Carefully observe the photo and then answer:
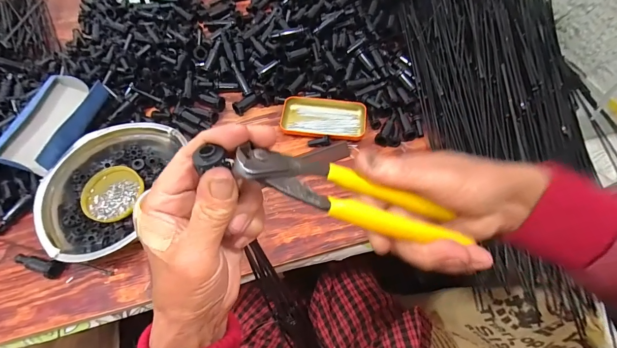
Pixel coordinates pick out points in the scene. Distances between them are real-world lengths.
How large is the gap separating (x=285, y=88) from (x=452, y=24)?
1.206 feet

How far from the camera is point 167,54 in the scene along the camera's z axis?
608 mm

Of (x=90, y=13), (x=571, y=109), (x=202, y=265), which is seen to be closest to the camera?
(x=202, y=265)

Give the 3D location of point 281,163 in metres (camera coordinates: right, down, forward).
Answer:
(-0.016, -0.006, 0.193)

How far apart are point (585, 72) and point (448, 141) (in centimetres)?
36.7

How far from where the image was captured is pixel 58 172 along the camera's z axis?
0.464 meters

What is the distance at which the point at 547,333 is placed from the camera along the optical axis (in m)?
0.597

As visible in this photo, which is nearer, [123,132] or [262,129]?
[262,129]

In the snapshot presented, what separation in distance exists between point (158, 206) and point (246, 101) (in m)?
0.414

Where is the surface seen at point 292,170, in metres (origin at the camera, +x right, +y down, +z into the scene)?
(-0.010, -0.002, 0.195)

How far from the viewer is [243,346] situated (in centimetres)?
57.2

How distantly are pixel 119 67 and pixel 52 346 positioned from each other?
2.249 ft

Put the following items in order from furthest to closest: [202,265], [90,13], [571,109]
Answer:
1. [90,13]
2. [571,109]
3. [202,265]

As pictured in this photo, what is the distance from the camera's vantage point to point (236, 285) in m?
0.230

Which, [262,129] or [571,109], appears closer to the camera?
[262,129]

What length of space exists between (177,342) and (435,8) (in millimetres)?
735

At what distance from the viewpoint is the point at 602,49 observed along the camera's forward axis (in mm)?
598

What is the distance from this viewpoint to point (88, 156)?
494 millimetres

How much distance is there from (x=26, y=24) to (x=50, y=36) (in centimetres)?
5.5

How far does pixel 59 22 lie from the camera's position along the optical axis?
29.88 inches

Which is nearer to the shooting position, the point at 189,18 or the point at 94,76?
the point at 94,76

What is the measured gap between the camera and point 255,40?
0.629 m

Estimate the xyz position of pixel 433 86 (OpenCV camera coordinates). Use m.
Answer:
(0.228, -0.160, 0.588)
